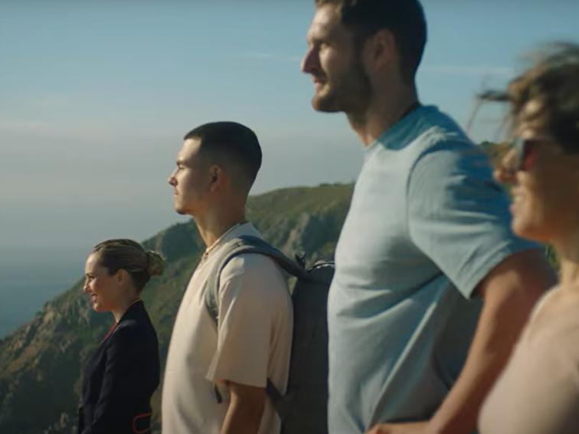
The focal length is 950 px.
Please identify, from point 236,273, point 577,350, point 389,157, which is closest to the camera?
point 577,350

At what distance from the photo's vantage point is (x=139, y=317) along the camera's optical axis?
615 cm

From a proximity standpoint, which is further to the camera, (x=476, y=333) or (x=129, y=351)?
(x=129, y=351)

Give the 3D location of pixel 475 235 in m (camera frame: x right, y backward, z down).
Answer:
(0.58, -2.96, 0.06)

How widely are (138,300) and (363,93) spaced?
3184 millimetres

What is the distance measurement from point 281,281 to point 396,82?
1.48 m

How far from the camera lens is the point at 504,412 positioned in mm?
2388

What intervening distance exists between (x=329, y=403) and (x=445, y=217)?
923mm

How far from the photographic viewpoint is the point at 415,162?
324 centimetres

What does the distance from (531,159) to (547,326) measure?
424mm

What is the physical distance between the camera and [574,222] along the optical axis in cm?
238

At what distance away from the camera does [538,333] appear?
238cm

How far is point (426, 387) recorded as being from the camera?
3168 mm

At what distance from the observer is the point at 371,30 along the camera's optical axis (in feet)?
12.0

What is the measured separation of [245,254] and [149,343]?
4.97ft

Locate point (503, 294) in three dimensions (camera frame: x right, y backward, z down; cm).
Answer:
(65, -287, 23)

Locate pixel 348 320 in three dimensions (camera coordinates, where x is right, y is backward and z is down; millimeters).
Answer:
(210, -3364, 370)

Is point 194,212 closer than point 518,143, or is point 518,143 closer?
point 518,143

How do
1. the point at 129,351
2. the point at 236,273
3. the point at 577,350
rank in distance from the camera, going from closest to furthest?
1. the point at 577,350
2. the point at 236,273
3. the point at 129,351

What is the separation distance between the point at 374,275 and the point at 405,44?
3.19 ft

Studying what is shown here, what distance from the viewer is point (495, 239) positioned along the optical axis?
2.91 m

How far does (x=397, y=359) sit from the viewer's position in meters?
3.21

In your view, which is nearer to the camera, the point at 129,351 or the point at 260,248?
the point at 260,248
